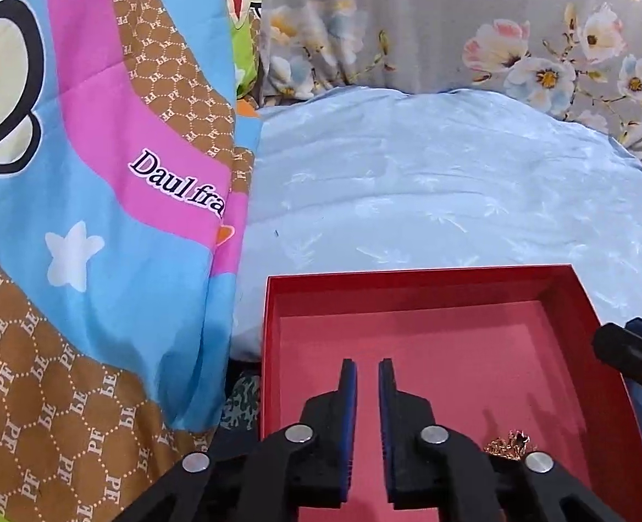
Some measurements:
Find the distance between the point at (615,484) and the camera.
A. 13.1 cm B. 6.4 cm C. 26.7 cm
A. 13.1 cm
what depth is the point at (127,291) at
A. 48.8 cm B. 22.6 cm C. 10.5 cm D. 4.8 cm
B. 22.6 cm
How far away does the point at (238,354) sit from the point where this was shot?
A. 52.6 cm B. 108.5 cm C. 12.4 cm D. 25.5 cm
D. 25.5 cm
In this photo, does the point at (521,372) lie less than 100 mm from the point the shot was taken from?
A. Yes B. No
B. No
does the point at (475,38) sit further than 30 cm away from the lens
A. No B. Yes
B. Yes
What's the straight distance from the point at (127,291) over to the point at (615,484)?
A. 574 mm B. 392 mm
B. 392 mm
